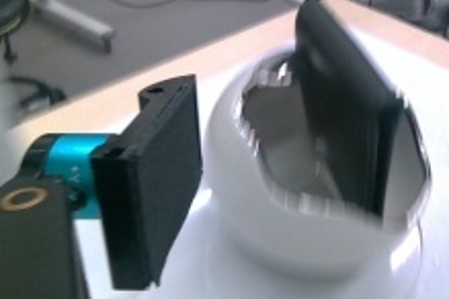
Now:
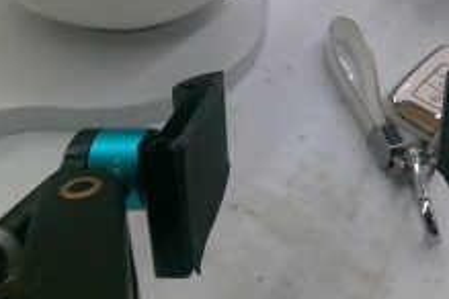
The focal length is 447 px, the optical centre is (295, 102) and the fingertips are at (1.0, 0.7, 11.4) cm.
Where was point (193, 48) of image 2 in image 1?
[364, 289]
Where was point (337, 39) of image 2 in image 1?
out of view
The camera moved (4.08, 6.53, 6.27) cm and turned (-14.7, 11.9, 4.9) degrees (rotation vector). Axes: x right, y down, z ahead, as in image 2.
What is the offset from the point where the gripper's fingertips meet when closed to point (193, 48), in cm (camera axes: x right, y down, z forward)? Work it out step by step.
Same point in image 1: (364, 289)
Lens distortion: small
Corrected for the turn = (364, 289) rotated by (14.7, -11.9, -4.9) degrees = (279, 161)
Shift in y = 161 − 48 = 113 px
Pixels from centre = 161 − 102 = 59 px
Depth = (focal length × move down − pixels from centre × move ahead) ÷ shift = (447 × 6.53 − 59 × 6.27) ÷ 113 = (2918.91 − 369.93) ÷ 113 = 2548.98 ÷ 113 = 22.6 cm
Right of the camera = (x − centre x) × depth ÷ focal length = (193 − 295) × 22.6 ÷ 447 = -5.2 cm
Down from the camera = (y − centre y) × depth ÷ focal length = (48 − 102) × 22.6 ÷ 447 = -2.7 cm
From the fingertips = (right, down, depth) − fingertips = (-5.2, -2.7, 22.6) − (1.0, 0.7, 11.4) = (-6.2, -3.4, 11.2) cm
If I closed now, would that point be between the fingertips? no
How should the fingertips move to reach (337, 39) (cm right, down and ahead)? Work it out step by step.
Same point in image 1: out of view, so can't triangulate
Depth by eye ≈ 23.5 cm
Right of the camera = (x − centre x) × depth ÷ focal length = (337 − 295) × 23.5 ÷ 447 = 2.2 cm
Down from the camera = (y − centre y) × depth ÷ focal length = (39 − 102) × 23.5 ÷ 447 = -3.3 cm
From the fingertips = (right, down, depth) − fingertips = (2.2, -3.3, 23.5) − (1.0, 0.7, 11.4) = (1.2, -4.0, 12.1) cm
If I closed now, would that point be between the fingertips? no
